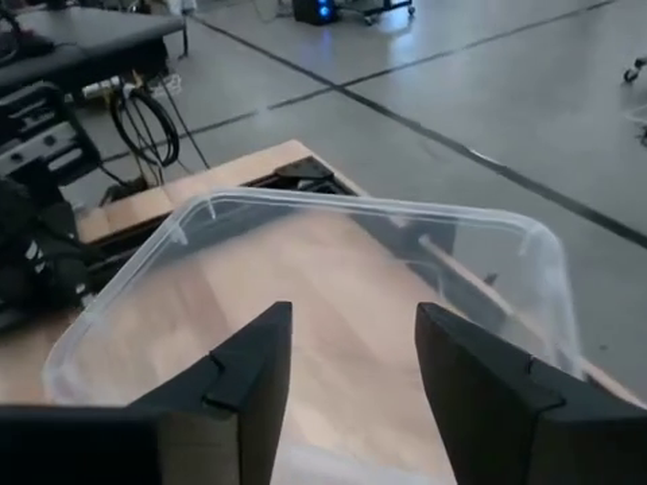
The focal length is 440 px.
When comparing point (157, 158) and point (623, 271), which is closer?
point (157, 158)

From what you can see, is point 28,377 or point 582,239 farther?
point 582,239

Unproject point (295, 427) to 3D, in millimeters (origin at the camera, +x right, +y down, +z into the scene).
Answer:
(-22, 143, 337)

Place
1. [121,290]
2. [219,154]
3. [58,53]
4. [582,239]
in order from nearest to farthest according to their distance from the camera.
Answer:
[121,290] → [58,53] → [582,239] → [219,154]

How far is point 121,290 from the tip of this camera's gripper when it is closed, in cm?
19.7

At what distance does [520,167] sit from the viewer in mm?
2148

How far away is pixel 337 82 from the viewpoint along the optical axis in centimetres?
316.2

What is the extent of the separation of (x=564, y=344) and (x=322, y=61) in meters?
3.654

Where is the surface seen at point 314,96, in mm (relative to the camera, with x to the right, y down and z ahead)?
(-63, -1017, 3045)

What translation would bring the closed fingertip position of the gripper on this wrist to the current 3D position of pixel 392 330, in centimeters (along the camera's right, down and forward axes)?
(5.5, 6.2, 29.3)

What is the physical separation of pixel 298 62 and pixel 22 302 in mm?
3480

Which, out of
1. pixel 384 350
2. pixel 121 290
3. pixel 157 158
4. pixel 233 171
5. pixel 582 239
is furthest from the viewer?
pixel 582 239

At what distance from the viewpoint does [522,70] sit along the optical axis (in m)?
3.066

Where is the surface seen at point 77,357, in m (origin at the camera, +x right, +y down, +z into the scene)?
(-0.126, 0.059, 0.220)

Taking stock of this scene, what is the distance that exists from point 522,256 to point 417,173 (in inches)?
77.26

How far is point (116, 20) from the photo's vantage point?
880 millimetres

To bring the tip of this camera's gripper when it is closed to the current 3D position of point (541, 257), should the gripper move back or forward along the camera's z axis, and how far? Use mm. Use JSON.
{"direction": "forward", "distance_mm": 144}

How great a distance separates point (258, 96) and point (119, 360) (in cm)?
297.7

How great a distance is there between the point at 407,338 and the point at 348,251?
13.5 cm

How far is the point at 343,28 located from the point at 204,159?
2450 millimetres

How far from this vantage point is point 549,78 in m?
2.927

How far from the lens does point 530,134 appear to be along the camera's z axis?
2.393m

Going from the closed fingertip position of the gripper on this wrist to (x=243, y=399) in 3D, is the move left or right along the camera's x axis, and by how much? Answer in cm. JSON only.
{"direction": "left", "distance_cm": 1.9}

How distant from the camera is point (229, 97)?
3151 mm

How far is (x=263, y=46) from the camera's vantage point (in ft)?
13.064

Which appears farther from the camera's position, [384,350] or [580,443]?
[384,350]

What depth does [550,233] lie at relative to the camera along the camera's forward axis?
0.854 feet
